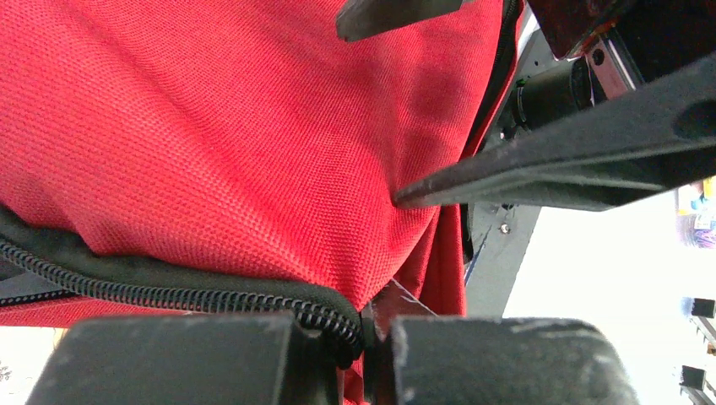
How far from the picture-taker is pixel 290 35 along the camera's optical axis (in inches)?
5.67

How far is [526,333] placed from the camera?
3.3 cm

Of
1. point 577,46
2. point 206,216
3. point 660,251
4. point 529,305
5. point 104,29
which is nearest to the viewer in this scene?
point 206,216

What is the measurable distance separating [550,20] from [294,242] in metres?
0.132

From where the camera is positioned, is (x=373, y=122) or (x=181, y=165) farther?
(x=373, y=122)

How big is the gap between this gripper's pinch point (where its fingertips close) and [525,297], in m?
0.281

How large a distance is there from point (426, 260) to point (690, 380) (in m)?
0.552

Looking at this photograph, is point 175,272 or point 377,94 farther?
point 377,94

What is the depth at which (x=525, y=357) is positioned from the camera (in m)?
0.031

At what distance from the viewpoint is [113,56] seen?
0.321 feet

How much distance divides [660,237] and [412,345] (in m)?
0.657

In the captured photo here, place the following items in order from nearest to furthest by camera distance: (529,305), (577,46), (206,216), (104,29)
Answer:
(206,216), (104,29), (577,46), (529,305)

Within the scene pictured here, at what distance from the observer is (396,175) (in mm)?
130

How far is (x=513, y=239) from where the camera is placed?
0.356m

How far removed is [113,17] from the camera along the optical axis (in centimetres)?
11.1

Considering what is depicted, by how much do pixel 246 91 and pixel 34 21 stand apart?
55mm

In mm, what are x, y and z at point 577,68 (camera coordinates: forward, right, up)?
(315, 190, 121)

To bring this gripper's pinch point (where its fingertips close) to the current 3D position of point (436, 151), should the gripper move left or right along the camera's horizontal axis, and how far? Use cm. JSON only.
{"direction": "right", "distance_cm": 3.3}

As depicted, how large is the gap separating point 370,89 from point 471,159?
0.199 ft

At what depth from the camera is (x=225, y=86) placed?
11.7cm

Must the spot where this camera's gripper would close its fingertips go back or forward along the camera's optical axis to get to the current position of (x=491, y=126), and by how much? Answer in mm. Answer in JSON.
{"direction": "forward", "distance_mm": 195}

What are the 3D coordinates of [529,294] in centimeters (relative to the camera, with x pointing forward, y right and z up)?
(36.5, 17.2, -9.0)

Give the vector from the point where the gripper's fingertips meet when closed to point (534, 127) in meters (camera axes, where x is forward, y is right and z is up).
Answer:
(0.203, 0.172, 0.095)

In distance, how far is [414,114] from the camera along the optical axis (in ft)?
0.501

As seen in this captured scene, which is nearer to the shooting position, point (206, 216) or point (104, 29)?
point (206, 216)

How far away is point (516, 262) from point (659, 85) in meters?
0.306

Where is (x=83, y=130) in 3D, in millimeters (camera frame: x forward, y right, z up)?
(87, -67, 18)
